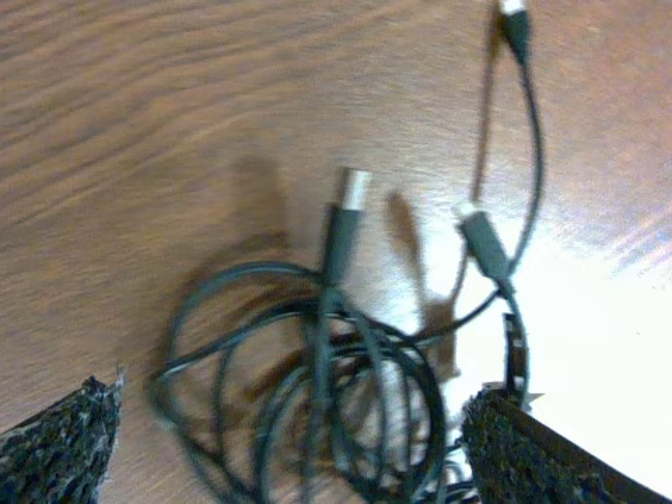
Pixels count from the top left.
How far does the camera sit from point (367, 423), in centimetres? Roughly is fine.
~19cm.
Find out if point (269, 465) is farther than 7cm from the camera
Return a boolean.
True
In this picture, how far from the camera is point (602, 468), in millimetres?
~68mm.
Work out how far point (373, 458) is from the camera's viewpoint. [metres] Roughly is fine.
~0.19m.
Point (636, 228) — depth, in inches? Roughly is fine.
~10in.
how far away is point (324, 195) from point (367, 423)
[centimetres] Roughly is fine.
~9cm.
